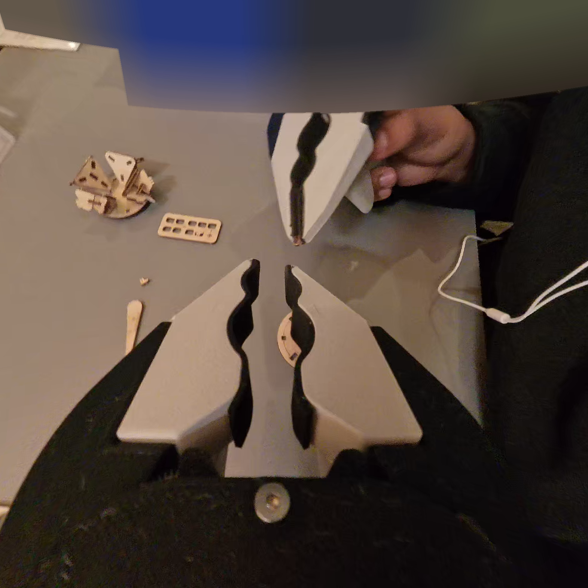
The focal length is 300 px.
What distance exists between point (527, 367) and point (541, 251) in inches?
2.86

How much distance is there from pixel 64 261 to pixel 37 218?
0.060m

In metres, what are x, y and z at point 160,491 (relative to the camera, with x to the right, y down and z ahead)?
(-0.023, 0.033, 0.050)

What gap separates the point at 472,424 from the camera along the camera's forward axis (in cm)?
6.9

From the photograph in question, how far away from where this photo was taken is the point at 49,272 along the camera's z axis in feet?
0.798

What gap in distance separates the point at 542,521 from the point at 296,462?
138mm

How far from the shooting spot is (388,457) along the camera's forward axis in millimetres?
62

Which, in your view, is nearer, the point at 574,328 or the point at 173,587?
the point at 173,587

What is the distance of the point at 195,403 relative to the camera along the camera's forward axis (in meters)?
0.069

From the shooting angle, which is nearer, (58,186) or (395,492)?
(395,492)

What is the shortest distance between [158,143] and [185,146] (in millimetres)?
30

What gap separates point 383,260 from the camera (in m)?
0.268

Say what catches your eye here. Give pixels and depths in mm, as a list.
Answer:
- grey table (35,326): 223 mm

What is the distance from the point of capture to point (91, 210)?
0.271 m

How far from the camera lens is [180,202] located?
11.10 inches

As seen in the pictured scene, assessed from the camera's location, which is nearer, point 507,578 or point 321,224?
point 507,578

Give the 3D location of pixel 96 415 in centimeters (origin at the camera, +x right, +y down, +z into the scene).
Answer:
(-4.5, 2.7, 6.5)

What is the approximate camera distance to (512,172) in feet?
0.878
